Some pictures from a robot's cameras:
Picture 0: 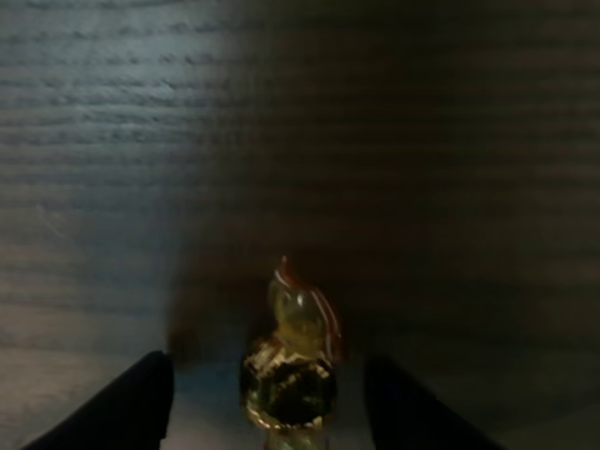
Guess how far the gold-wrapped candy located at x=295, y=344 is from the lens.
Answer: 0.083 meters
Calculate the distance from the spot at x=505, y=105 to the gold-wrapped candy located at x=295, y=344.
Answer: 0.062 meters
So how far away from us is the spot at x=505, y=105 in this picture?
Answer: 0.081 meters
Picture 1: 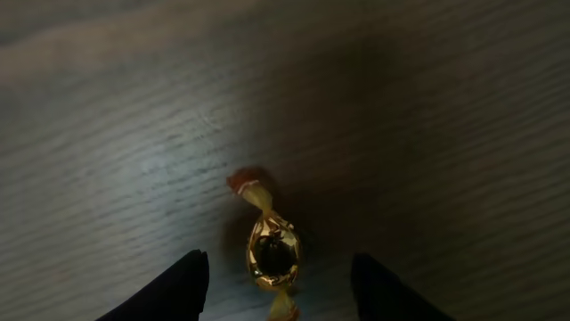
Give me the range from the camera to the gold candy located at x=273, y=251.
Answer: 0.102 meters
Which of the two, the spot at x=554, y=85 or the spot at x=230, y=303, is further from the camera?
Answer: the spot at x=554, y=85
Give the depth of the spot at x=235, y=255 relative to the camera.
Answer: 0.112 meters
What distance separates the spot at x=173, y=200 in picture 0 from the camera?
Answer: 0.085 meters
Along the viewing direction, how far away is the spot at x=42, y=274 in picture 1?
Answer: 0.110 meters
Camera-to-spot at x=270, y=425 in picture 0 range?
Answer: 0.083 meters
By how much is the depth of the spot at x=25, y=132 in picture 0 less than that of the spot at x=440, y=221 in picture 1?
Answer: 0.036 meters
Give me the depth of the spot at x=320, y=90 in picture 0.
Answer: 0.078 meters
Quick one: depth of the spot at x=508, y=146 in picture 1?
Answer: 0.112 meters
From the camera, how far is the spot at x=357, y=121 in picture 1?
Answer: 0.109 meters
